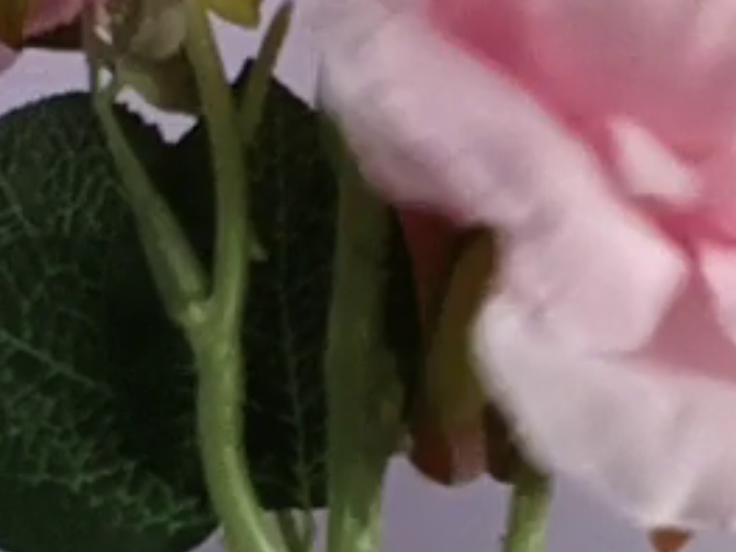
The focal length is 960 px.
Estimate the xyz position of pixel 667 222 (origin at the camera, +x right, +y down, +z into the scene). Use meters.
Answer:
(0.022, -0.004, 0.069)

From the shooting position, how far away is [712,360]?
68 millimetres

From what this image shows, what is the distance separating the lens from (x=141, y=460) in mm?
87

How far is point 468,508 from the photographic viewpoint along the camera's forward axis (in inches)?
31.67

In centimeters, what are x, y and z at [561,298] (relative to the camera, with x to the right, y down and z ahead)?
(1.4, 0.1, 6.7)

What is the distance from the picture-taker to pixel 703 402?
0.223 feet

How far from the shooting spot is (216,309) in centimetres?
8.0

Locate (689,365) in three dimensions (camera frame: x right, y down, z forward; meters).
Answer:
(0.024, 0.006, 0.068)

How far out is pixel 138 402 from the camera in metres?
0.087

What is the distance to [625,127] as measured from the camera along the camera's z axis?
0.070 metres

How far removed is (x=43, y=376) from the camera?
0.285 ft

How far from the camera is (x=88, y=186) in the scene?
8.8 centimetres
